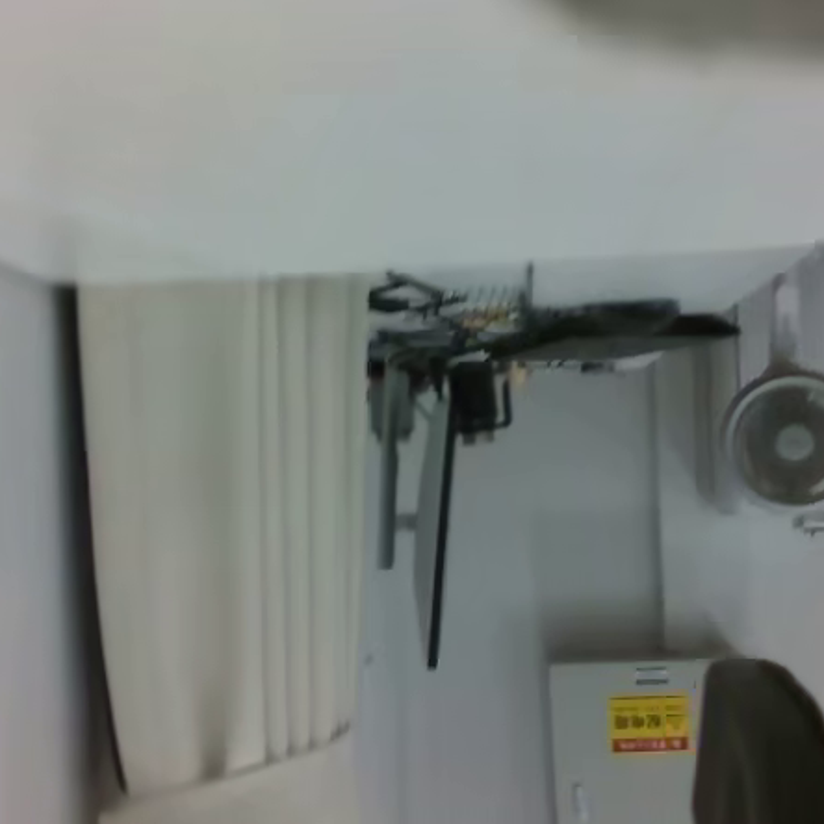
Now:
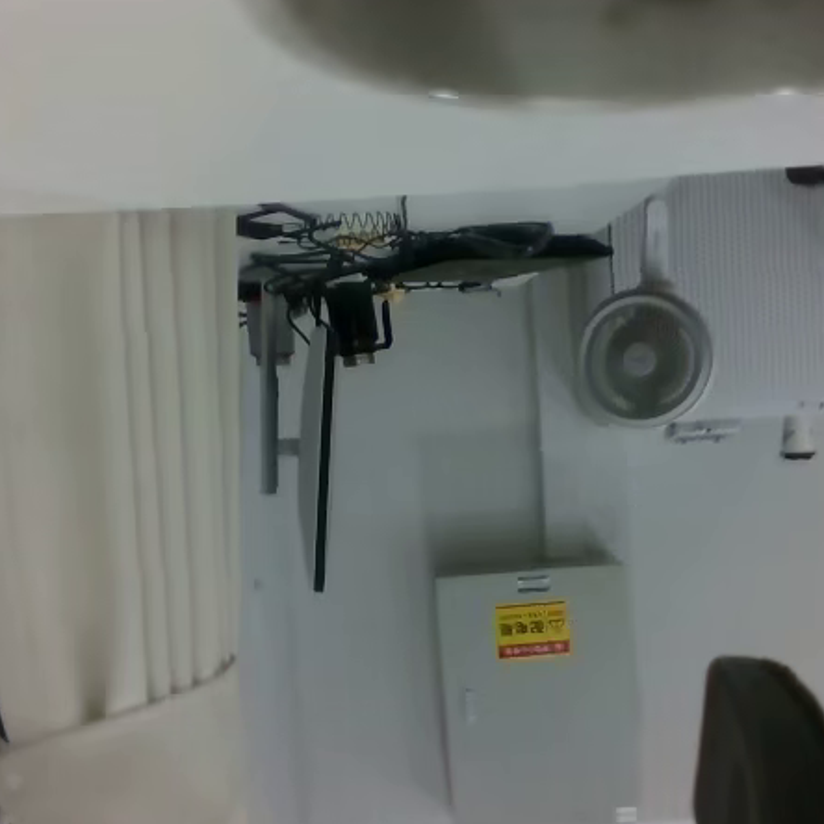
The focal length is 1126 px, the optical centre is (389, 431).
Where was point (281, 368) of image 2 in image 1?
[401, 444]
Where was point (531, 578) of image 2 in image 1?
[649, 669]
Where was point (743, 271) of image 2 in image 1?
out of view
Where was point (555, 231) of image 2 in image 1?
[682, 309]
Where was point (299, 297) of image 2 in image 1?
[422, 375]
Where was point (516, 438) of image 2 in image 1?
[636, 523]
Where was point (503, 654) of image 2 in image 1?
[617, 748]
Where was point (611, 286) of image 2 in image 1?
[736, 369]
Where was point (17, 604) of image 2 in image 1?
[145, 656]
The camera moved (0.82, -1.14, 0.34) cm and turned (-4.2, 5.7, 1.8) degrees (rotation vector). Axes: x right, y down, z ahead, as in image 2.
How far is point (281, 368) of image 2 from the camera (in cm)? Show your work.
Same point in image 1: (401, 444)
Lens distortion: small
Without the rotation = (401, 444) rotated by (4.2, -5.7, -1.8) degrees = (288, 363)
Disparity in x = 288 - 281 = 7 px, too small to triangulate
Estimated depth ≈ 205.6 cm
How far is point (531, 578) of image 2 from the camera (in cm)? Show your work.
Same point in image 1: (649, 669)
Lens distortion: small
Without the rotation = (649, 669) rotated by (4.2, -5.7, -1.8) degrees = (537, 574)
Disparity in x = 537 - 531 = 6 px, too small to triangulate
Estimated depth ≈ 247.8 cm
